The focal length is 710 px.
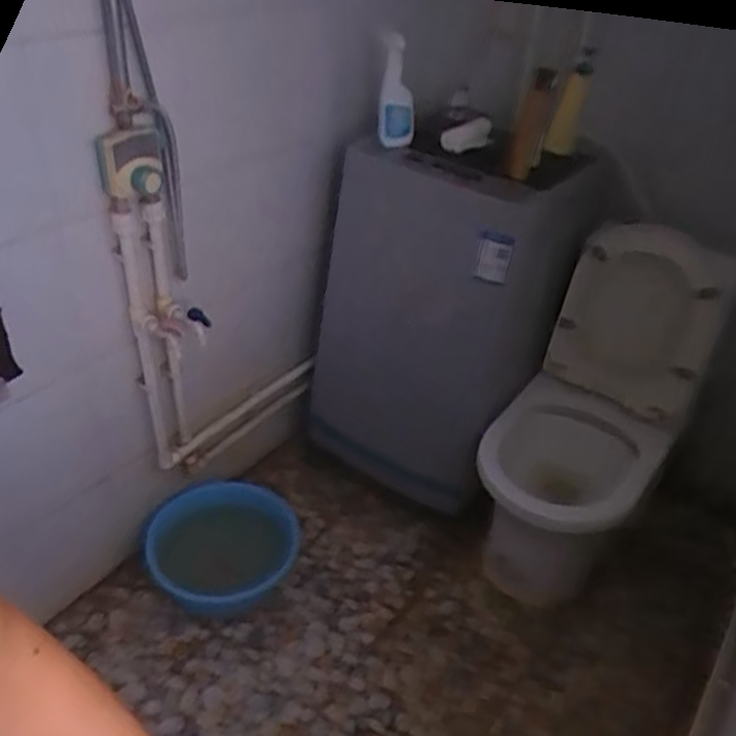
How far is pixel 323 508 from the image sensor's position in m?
2.04

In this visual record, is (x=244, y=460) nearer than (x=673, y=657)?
No

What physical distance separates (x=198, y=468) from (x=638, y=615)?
1.23 m

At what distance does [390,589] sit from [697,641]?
2.600 ft

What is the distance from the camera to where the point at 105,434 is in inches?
62.59

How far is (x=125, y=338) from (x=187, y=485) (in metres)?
0.57

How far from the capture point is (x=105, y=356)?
148.6 centimetres

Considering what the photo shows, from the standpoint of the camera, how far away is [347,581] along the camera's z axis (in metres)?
1.90

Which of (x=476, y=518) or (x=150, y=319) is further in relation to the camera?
(x=476, y=518)

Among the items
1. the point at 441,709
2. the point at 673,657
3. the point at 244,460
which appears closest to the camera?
the point at 441,709

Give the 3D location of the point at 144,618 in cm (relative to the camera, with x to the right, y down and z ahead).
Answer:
(-55.2, 61.8, 175.9)

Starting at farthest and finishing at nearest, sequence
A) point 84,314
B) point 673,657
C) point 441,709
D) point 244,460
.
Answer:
point 244,460
point 673,657
point 441,709
point 84,314

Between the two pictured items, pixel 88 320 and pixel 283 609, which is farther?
pixel 283 609

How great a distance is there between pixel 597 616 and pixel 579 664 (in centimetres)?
16.2

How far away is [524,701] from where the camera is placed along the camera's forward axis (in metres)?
1.63

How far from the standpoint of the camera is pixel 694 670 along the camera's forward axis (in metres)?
1.77

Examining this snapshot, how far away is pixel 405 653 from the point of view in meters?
1.75

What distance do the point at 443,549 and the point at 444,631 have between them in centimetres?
20.5

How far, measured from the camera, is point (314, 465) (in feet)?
6.81

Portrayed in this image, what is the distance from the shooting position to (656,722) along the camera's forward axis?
1.65 m

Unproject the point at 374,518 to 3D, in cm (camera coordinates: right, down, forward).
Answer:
(1.8, 41.7, 197.0)

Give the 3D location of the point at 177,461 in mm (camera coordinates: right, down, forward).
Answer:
(-486, 237, 1816)

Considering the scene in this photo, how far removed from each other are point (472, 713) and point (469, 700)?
32 millimetres
